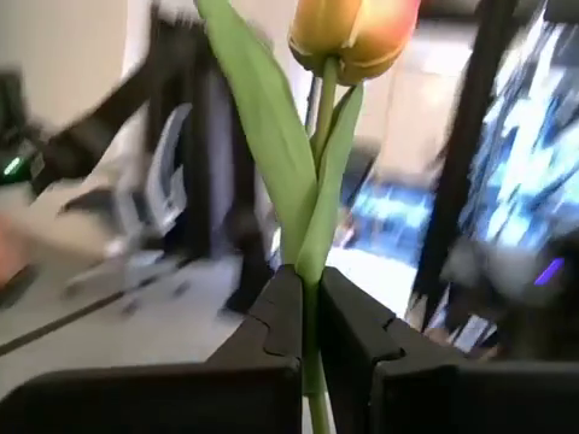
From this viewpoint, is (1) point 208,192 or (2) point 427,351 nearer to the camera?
(2) point 427,351

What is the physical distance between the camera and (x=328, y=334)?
0.09 meters

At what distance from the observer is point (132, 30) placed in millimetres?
2361

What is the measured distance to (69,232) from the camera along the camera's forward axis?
3.09 metres

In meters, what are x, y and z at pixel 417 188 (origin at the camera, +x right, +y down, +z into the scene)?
(1.000, -0.221, 3.080)

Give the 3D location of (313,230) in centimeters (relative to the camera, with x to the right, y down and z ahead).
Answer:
(0.6, 0.4, 10.1)

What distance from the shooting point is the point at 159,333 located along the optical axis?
207.4 centimetres

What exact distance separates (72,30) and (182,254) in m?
1.70

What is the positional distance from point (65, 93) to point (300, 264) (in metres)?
2.81

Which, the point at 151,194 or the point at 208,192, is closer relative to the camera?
the point at 151,194

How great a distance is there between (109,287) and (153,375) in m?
2.79

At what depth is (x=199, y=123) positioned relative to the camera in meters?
2.81

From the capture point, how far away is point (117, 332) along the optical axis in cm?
203.1

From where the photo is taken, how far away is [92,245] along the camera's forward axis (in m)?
3.09

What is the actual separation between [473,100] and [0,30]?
9.622ft

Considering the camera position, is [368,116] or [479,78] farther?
[368,116]

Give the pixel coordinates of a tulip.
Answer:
[354, 35]

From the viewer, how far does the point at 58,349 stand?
1.83 meters
